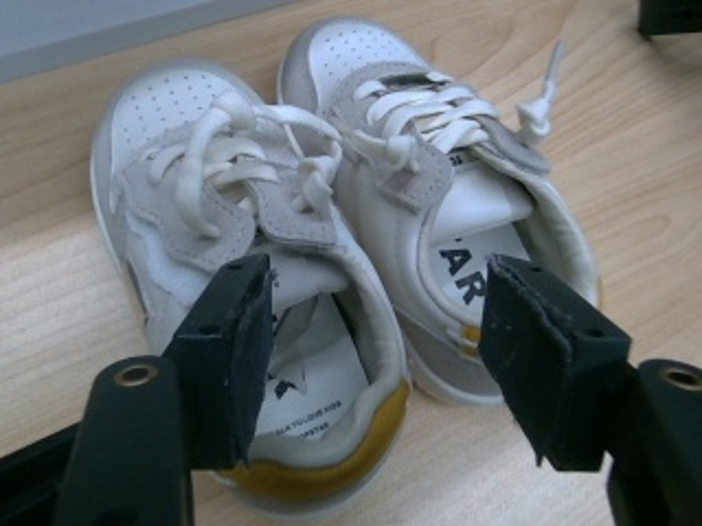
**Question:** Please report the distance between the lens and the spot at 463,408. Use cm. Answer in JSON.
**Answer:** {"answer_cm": 17.6}

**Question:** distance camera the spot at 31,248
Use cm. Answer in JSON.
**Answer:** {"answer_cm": 16.9}

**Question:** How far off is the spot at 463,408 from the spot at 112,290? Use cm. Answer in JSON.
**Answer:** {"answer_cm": 13.5}

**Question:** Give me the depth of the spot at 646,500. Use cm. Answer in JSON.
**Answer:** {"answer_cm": 6.3}

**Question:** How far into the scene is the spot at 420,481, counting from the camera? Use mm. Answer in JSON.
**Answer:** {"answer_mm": 164}

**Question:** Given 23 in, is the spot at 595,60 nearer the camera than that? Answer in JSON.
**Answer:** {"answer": true}

